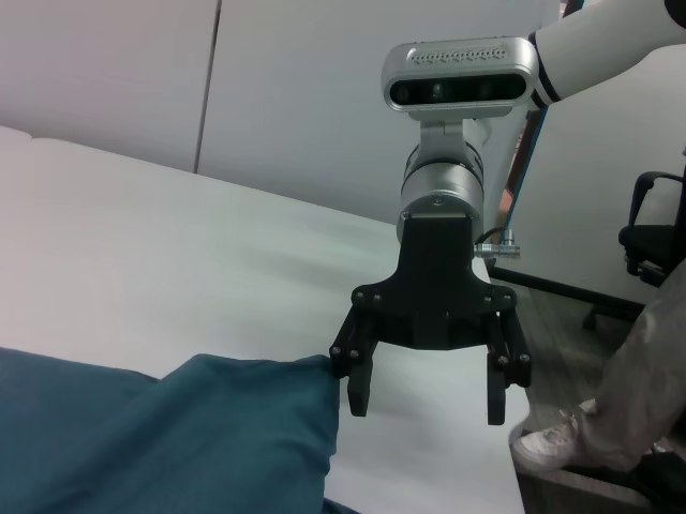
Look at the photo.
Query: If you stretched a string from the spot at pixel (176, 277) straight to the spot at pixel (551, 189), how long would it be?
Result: I get 199 cm.
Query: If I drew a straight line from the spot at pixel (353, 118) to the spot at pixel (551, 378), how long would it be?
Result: Straight line: 135 cm.
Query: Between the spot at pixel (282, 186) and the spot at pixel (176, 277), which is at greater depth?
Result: It's the spot at pixel (282, 186).
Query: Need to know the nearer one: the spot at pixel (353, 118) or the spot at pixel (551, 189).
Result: The spot at pixel (353, 118) is in front.
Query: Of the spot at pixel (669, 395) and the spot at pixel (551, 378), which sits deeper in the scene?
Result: The spot at pixel (551, 378) is the more distant one.
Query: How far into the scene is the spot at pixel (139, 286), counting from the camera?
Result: I'd estimate 52 cm.
